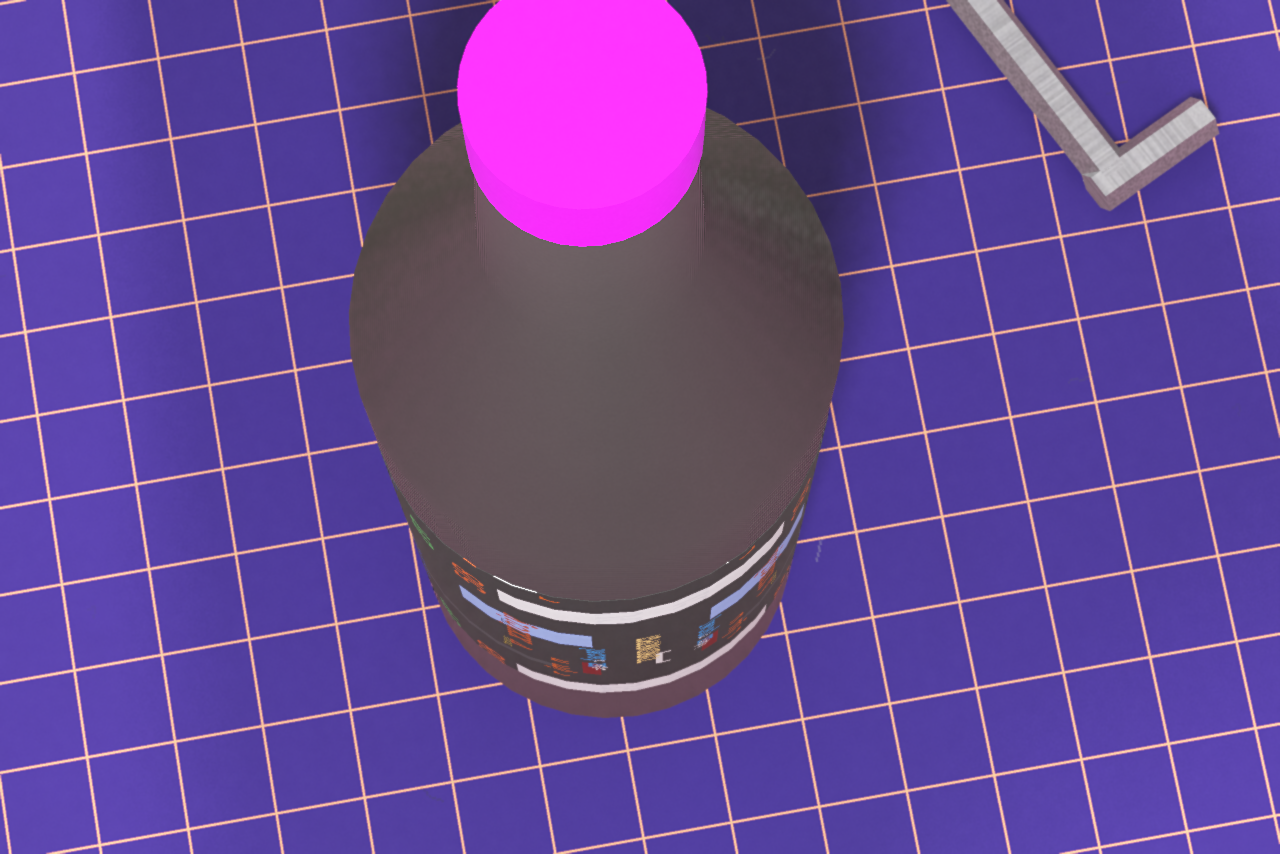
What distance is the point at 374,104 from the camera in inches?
28.50

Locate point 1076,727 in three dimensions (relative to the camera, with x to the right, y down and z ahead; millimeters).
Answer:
(89, 61, 696)

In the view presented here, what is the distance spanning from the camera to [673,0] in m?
0.729

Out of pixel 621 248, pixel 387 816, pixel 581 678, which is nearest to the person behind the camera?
pixel 621 248

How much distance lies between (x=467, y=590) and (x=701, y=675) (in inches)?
3.69

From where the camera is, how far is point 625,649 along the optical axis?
60.3 centimetres

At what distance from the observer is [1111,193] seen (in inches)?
27.98

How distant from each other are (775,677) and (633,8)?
1.001ft

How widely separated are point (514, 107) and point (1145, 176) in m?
0.327

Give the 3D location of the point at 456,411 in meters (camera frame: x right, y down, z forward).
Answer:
(-0.027, -0.002, 0.496)

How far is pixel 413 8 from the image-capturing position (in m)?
0.728

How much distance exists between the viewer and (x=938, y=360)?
712mm

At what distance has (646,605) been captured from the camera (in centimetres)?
55.9

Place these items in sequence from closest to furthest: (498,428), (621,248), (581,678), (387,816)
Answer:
(621,248) → (498,428) → (581,678) → (387,816)

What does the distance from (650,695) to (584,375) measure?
20.4 cm

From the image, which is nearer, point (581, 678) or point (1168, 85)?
point (581, 678)

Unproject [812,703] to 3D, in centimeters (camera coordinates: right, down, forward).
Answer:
(3.5, 5.7, 69.7)

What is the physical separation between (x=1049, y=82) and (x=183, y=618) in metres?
0.212

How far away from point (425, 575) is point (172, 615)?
0.053 m

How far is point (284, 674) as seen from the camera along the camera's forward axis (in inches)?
27.49

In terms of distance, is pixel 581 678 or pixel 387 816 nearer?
pixel 581 678

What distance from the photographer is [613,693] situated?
26.00 inches

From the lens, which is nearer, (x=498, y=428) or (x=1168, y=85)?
(x=498, y=428)
